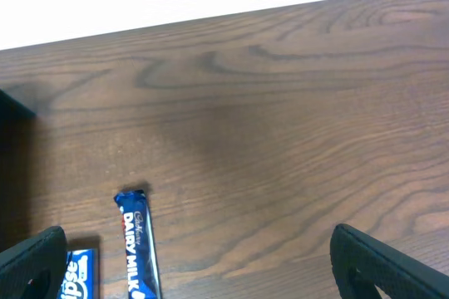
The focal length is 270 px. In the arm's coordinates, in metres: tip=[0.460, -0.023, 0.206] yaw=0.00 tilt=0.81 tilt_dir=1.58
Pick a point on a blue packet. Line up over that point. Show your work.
Blue packet: pixel (131, 200)
Spot straight below the gripper: (195, 253)
Offset right in the image ≈ -0.069 m
Offset up in the image ≈ 0.053 m
Image right, in the arm's axes = (cos(yaw), sin(yaw)) = (cos(0.00), sin(0.00)) = (1.000, 0.000)
Image up, in the arm's axes = (-sin(yaw), cos(yaw)) = (0.000, 1.000)
Move = offset right × image right + offset up × image up = -0.069 × (1.000, 0.000) + 0.053 × (0.000, 1.000) = (-0.069, 0.053) m
New position = tip + move = (0.460, -0.023) + (-0.069, 0.053) = (0.391, 0.030) m
Distance to move = √((-0.069)² + 0.053²) = 0.087 m
Lined up to begin with (within 0.02 m)? 0.087 ≥ 0.02, so no
